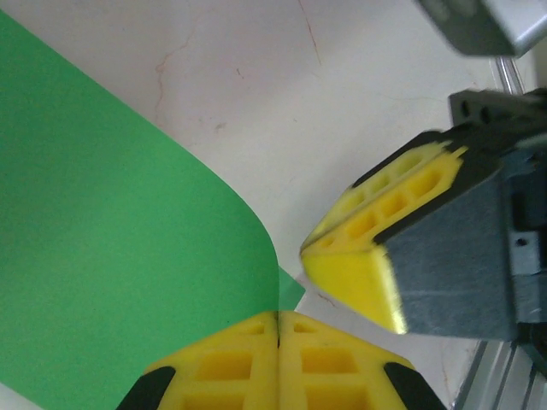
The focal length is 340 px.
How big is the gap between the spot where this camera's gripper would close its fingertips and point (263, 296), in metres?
0.075

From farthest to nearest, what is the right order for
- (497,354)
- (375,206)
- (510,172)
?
(497,354), (375,206), (510,172)

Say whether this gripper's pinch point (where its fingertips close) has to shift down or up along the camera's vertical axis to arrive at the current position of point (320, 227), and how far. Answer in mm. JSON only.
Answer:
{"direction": "up", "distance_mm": 26}

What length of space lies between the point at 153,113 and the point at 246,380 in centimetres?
13.5

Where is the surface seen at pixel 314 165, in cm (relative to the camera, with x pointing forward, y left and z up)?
(19.9, -2.4, 2.3)

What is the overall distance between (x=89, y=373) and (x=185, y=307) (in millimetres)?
43

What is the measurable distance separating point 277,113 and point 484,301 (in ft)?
0.452

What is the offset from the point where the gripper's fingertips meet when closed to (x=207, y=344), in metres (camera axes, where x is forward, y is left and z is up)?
(-0.021, 0.016, 0.004)

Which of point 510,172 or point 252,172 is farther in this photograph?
point 252,172

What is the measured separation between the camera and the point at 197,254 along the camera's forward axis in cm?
15.5

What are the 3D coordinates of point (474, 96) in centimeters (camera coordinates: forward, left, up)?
(13.1, -7.9, 4.2)

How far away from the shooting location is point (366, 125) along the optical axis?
0.225 meters

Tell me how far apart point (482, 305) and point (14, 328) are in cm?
15.8

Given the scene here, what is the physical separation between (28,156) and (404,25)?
27.4 cm

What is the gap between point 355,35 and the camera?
0.778 ft

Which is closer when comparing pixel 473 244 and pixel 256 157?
pixel 473 244

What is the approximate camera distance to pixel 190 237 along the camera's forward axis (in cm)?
15.5

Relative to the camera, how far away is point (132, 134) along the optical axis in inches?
5.99

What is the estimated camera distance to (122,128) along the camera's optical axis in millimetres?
150

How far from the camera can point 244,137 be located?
18.0 cm

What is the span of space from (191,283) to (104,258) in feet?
0.123

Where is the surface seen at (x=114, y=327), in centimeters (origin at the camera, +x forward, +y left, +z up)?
(13.4, 6.4, -5.0)

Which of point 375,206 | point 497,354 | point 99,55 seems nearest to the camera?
point 375,206

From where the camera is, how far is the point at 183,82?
0.555 feet

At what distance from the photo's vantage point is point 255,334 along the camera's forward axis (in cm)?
7.9

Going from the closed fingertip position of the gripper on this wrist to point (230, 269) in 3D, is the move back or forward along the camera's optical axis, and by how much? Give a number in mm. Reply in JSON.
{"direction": "forward", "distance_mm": 68}

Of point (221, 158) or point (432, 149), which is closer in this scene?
point (432, 149)
